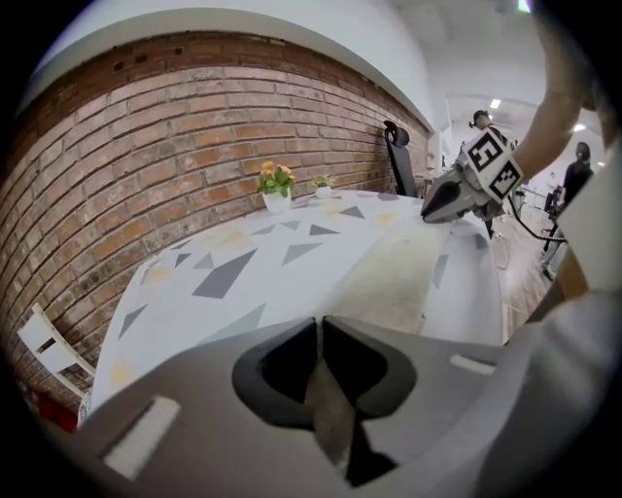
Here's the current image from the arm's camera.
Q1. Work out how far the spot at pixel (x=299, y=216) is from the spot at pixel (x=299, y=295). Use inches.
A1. 10.5

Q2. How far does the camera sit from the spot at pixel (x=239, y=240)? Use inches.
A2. 11.6

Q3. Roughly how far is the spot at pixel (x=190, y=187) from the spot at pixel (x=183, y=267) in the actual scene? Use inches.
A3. 10.2

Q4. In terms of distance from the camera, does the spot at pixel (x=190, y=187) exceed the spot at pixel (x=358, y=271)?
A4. Yep

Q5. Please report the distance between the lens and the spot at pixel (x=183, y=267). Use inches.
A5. 8.9

